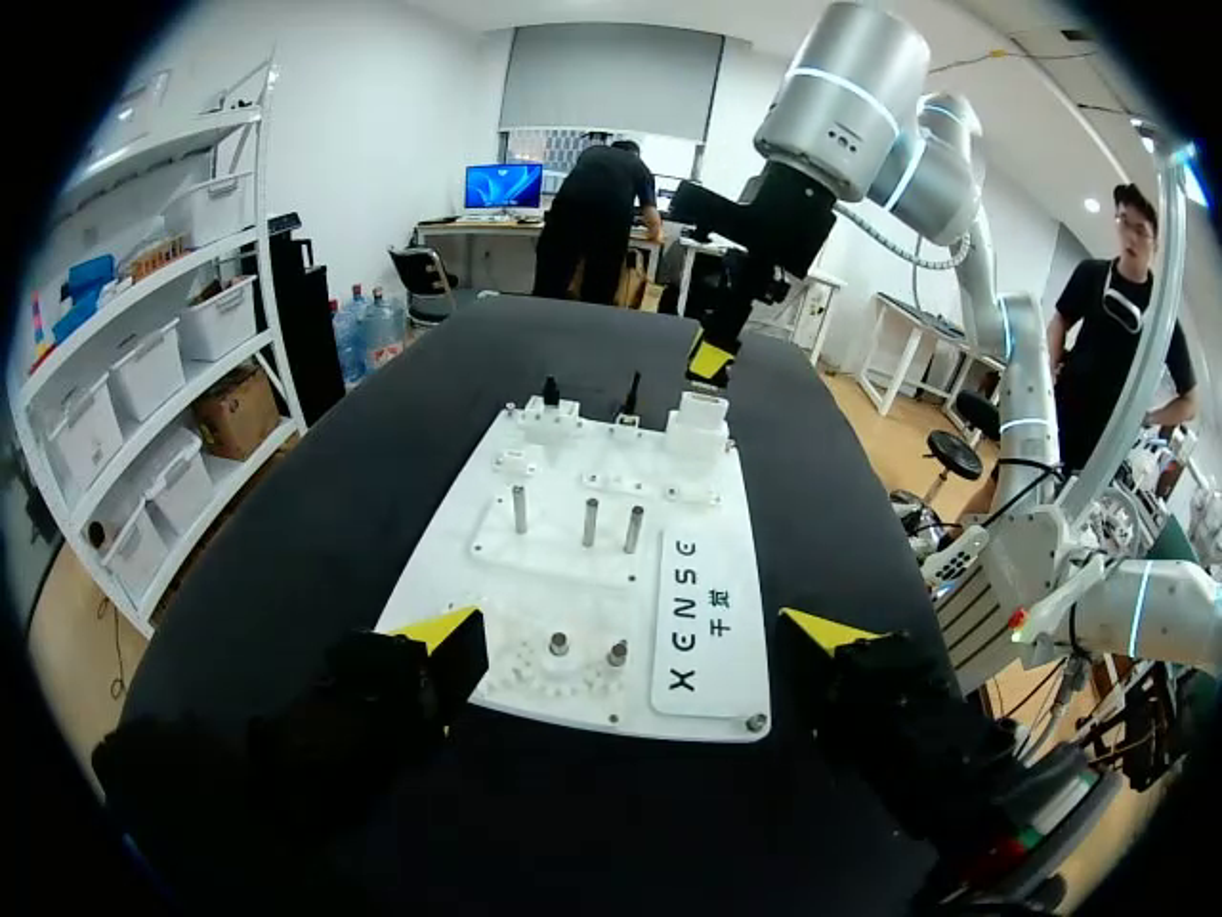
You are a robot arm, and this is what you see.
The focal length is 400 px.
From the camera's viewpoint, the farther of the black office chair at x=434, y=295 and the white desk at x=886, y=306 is the white desk.
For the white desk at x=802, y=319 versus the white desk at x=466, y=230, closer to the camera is the white desk at x=466, y=230.
